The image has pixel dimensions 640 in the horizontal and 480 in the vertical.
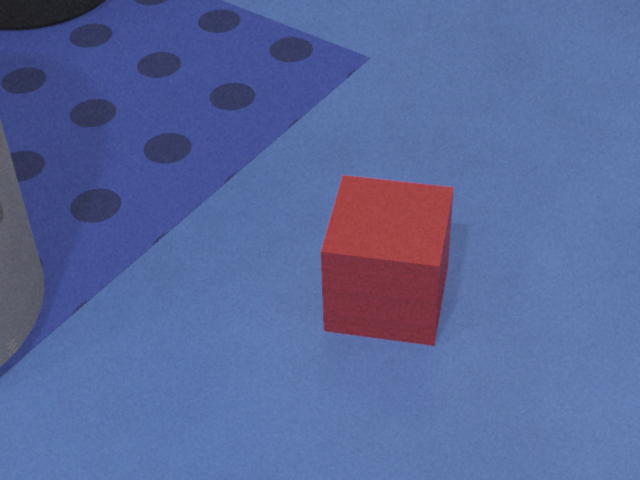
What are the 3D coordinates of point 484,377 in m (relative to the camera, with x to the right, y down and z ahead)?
(0.044, 0.037, 0.308)

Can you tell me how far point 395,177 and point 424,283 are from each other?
7.5 cm

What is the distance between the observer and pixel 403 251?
29.9cm

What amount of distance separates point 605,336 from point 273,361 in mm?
92

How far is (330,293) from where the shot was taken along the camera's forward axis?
310 mm

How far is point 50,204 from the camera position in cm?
36.3

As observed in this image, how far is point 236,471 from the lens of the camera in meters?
0.289

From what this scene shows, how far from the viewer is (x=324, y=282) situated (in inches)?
12.12

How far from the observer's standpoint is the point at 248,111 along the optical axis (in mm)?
395

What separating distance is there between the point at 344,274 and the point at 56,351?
3.31 inches

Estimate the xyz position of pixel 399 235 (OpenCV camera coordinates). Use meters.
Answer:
(0.021, -0.001, 0.304)

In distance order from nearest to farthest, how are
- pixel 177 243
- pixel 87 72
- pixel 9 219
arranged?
pixel 9 219 < pixel 177 243 < pixel 87 72

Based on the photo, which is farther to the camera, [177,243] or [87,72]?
[87,72]

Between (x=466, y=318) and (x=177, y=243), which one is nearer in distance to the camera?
(x=466, y=318)

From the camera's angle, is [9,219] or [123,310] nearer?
[9,219]

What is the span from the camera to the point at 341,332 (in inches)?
12.62

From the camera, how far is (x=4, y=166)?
291 mm

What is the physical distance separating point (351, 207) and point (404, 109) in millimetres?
92

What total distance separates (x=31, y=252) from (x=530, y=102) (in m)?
0.179

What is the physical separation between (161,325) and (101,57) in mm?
137

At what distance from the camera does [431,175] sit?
1.209 feet

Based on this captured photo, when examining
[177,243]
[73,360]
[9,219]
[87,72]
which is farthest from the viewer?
[87,72]

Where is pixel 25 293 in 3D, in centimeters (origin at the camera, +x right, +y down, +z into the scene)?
(-7.9, 1.4, 31.0)
